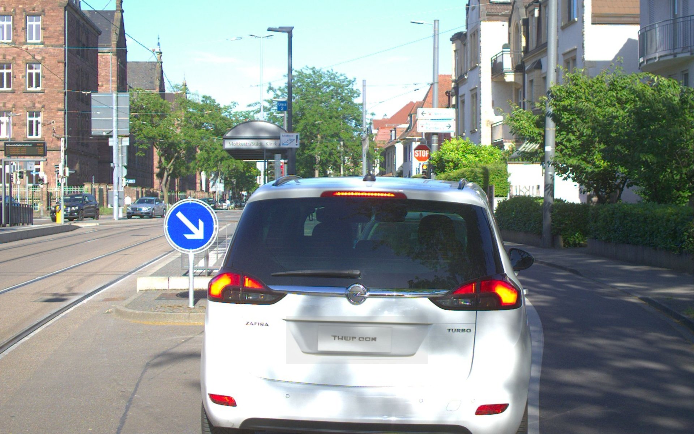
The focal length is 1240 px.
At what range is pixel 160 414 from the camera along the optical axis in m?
8.62

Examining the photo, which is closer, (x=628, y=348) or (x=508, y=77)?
(x=628, y=348)

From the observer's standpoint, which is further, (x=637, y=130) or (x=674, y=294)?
(x=637, y=130)

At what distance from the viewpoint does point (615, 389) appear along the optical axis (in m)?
10.3

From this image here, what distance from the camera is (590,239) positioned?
3410cm

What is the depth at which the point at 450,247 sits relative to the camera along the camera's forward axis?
6.30m

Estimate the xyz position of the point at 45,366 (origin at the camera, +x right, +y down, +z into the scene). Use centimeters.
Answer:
(-264, 135, 1094)

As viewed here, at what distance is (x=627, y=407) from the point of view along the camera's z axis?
950 centimetres

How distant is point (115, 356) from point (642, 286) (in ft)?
40.1

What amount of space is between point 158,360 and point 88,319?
12.8 feet

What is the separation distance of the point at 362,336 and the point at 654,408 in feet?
13.0

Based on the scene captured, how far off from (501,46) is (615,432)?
196 feet

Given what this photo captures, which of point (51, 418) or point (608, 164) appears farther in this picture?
point (608, 164)

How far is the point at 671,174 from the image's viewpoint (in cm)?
2872

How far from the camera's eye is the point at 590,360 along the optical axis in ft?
39.5

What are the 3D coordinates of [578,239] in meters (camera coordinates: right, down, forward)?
(6.44, 0.73, 34.15)

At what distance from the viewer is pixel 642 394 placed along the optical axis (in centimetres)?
1003

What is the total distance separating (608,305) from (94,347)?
8.52 meters

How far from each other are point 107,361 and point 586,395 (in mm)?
4370

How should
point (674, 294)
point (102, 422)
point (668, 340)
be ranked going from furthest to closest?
point (674, 294) > point (668, 340) > point (102, 422)

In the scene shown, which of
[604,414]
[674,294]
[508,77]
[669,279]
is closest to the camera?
[604,414]

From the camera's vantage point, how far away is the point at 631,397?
990 centimetres

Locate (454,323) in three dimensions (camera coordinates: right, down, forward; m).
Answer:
(0.55, 0.55, 6.22)
